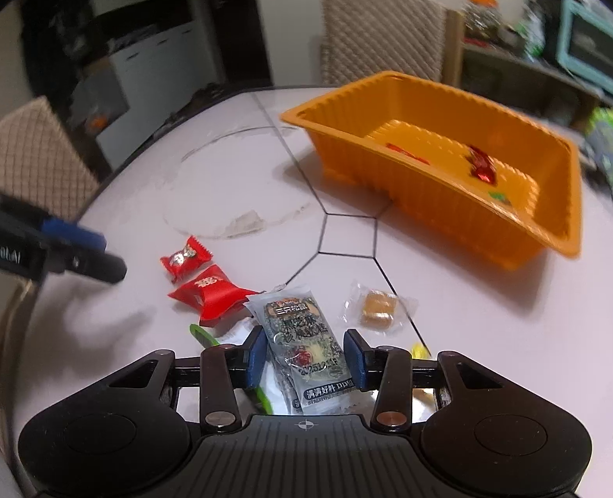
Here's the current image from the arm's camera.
[request] Say the depth of the grey packet at (302,346). (in millimetres) Roughly is fine.
[reply] 131 mm.
[request] Depth-wise, which is further back, the point at (212,173) or the green wrapper at (202,336)?
[reply] The point at (212,173).
[request] For this image, is the camera closer to the point at (422,52) or not, when compared with the point at (197,27)? Yes or no?
[reply] Yes.
[request] What's the range from the camera to the point at (257,82)? (in millimetres) Roughly is fine.
[reply] 2589 mm.
[request] Measure the straight-line distance from the grey packet at (302,346) to the green wrapper at (202,336). (in millimetres) Roughly is fine.
[reply] 59 mm.
[request] From where this photo was taken, how far away is the point at (95,337)? (in millimetres) Roughly is fine.
[reply] 201 mm.
